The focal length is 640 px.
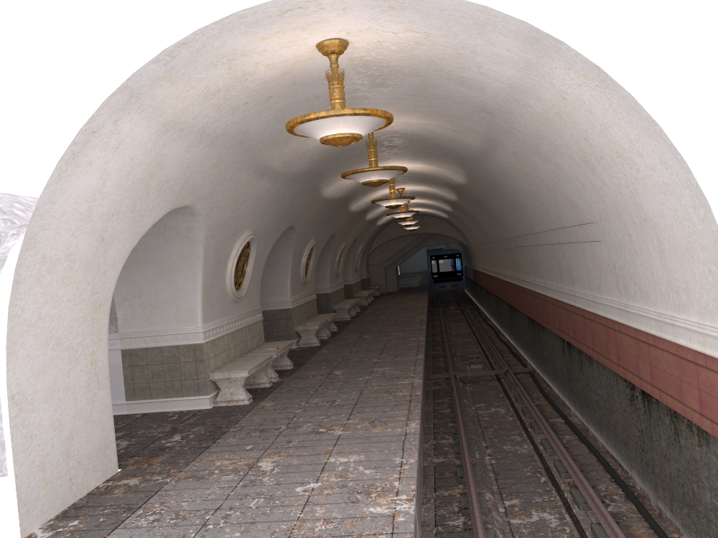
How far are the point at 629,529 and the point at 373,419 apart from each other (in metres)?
3.02

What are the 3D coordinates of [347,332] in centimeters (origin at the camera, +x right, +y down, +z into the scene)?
(-31, 177, 1769)

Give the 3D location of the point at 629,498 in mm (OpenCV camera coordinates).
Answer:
(3058, 2595, 7201)

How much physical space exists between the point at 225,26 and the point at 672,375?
5.03m

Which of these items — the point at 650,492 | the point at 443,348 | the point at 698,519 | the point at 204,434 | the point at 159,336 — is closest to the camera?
the point at 698,519

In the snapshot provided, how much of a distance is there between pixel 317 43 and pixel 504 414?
8323 mm

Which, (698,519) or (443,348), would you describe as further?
(443,348)

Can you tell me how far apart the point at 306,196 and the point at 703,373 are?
9074 millimetres

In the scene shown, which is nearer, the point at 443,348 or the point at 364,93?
the point at 364,93

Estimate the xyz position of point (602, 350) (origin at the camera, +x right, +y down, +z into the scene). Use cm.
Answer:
(324, 109, 848)

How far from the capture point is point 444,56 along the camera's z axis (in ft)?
19.9

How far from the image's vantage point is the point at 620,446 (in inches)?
329

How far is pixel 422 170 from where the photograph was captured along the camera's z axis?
588 inches

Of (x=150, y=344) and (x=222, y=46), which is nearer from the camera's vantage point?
(x=222, y=46)

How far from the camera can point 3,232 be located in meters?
7.64

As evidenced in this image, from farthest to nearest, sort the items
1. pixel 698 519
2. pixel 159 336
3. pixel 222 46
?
pixel 159 336 > pixel 698 519 > pixel 222 46

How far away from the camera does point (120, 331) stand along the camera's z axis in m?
9.56

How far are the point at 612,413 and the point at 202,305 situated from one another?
599cm

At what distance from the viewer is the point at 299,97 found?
7.40m

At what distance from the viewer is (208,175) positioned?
25.8 ft

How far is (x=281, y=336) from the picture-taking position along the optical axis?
15426mm

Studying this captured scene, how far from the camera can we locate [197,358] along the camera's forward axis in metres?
9.43

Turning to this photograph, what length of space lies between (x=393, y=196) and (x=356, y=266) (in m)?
14.3
